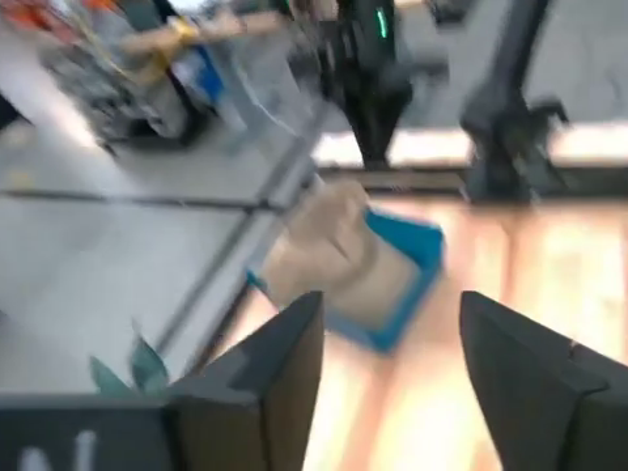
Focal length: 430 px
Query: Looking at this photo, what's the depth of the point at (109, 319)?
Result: Approximately 209.7 cm.
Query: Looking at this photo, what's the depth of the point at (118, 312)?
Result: Approximately 211.1 cm.
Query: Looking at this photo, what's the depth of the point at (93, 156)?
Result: Approximately 357.1 cm.
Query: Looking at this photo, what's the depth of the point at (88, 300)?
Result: Approximately 225.9 cm.
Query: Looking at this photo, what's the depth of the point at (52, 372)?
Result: Approximately 197.8 cm.
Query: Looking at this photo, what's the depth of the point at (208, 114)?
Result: Approximately 337.4 cm.
